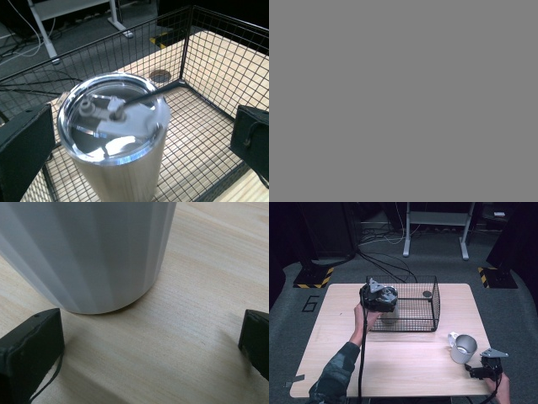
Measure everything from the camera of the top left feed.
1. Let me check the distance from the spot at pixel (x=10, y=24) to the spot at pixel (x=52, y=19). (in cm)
Approximately 39.4 centimeters.
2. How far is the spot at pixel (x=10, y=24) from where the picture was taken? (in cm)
Approximately 170.6 centimeters.
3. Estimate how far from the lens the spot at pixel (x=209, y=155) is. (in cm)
Approximately 29.2 centimeters.
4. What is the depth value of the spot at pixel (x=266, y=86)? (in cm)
Approximately 39.2 centimeters.
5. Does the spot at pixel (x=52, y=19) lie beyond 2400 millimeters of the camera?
No.
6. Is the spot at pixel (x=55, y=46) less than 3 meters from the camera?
Yes.
